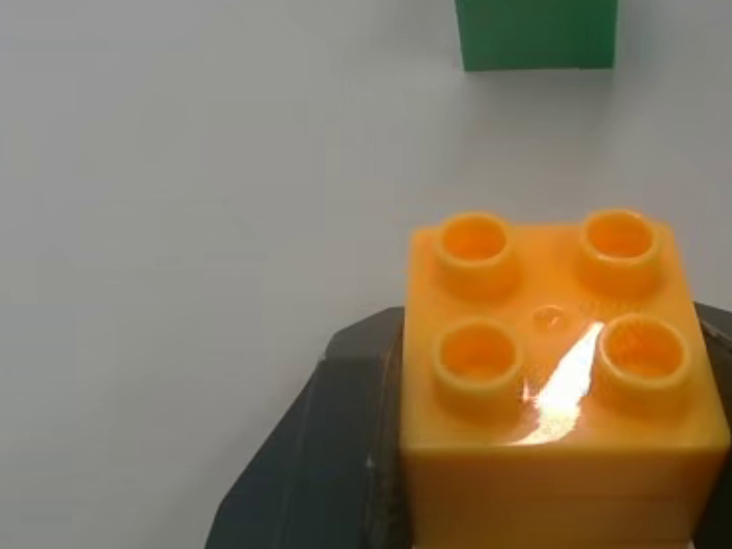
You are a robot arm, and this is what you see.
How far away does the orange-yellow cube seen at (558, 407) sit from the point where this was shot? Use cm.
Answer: Along the camera's viewing axis, the orange-yellow cube seen at (558, 407) is 7.3 cm out.
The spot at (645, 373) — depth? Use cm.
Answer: In camera coordinates, the spot at (645, 373) has a depth of 7.5 cm.
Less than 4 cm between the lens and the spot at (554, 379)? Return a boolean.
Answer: false
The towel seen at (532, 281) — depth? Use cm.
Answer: I don't see the towel anywhere in the frame.
